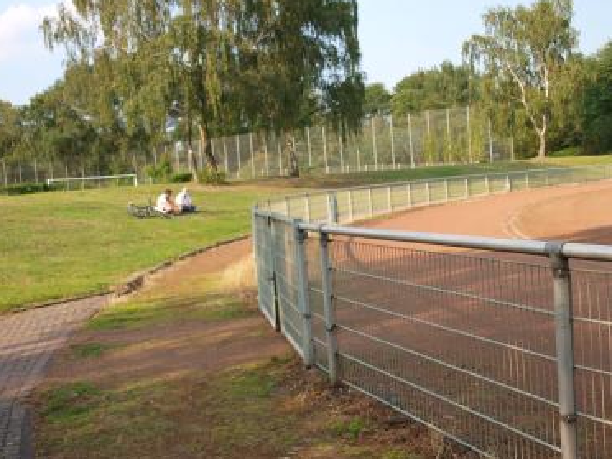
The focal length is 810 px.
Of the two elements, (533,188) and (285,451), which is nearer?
(285,451)

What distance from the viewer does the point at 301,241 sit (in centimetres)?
692

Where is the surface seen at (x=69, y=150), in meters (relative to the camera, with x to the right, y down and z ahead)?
(-20.92, -7.02, 73.57)

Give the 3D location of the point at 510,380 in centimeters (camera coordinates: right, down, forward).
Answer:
(133, 99, 521)

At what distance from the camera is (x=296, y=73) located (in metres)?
41.6

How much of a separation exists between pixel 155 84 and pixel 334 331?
108 feet

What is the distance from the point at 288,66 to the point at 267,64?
1.57 metres

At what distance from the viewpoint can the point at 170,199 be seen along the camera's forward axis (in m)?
28.3

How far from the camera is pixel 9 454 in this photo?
5874 mm

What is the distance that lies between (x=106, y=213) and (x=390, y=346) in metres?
24.0

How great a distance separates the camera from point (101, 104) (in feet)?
140

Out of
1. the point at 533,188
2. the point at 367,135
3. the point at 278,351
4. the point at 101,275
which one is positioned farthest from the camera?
the point at 367,135

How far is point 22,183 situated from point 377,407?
55.6 metres

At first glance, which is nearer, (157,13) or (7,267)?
(7,267)

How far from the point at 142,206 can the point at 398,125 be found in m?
37.5

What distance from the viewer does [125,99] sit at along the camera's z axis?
39.6 meters

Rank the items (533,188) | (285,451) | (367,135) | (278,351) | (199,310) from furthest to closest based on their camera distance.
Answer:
1. (367,135)
2. (533,188)
3. (199,310)
4. (278,351)
5. (285,451)

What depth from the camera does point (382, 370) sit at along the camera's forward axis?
5858 mm

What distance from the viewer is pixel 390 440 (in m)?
5.31

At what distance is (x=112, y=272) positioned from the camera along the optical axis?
1798cm

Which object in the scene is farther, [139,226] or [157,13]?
[157,13]

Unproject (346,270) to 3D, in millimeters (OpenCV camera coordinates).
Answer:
(312, 317, 6230)

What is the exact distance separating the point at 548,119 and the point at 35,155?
152 ft
